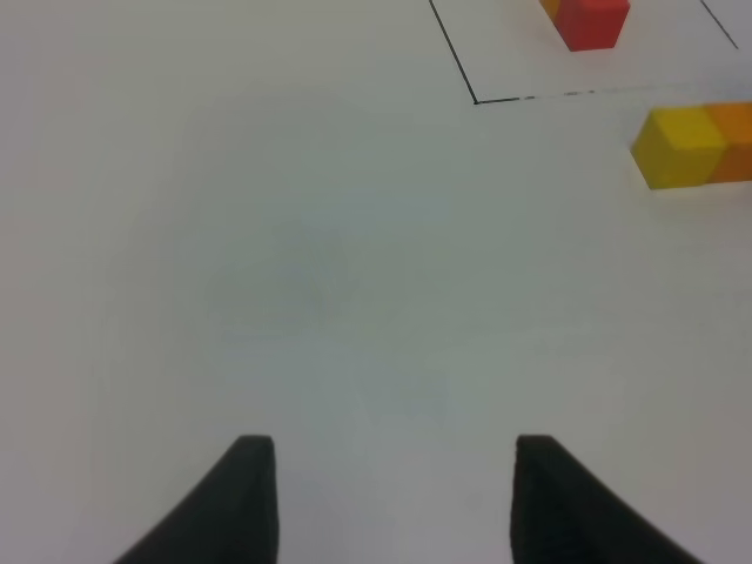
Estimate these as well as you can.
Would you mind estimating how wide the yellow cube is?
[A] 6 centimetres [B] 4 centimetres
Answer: [A] 6 centimetres
